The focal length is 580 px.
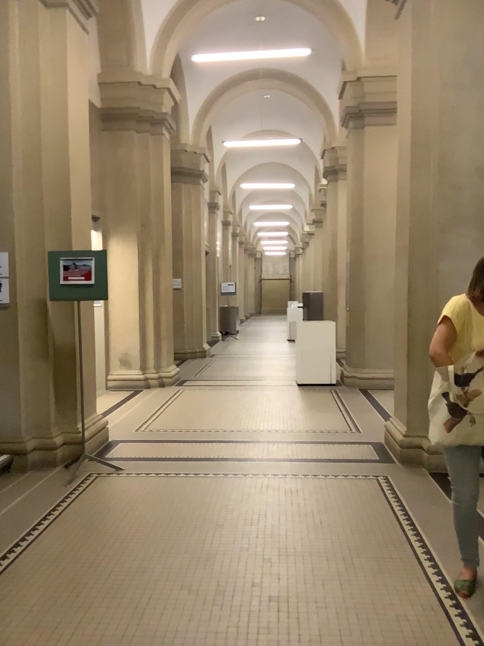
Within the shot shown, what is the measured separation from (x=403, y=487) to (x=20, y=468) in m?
3.03

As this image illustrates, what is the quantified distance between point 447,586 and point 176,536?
5.02 feet

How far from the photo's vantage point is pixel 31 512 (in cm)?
388

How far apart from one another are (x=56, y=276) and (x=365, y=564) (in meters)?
3.16

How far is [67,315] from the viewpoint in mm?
4712

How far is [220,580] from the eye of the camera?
2.92 metres

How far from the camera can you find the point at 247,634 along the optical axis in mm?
2458

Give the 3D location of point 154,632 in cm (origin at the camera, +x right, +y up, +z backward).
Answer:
(-38, -133, -248)

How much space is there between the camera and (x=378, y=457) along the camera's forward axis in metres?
4.90

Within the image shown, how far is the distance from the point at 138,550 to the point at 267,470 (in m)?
1.55

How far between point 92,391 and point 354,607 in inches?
117

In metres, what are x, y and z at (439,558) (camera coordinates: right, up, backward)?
(1.08, -1.29, -3.15)

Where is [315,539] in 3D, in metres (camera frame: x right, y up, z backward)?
(0.43, -1.27, -3.38)

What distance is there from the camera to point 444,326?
2771 millimetres

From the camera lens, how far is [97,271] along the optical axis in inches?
184

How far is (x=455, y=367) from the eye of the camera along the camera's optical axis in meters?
2.72

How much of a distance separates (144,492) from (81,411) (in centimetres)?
98

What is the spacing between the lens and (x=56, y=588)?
2.85 meters
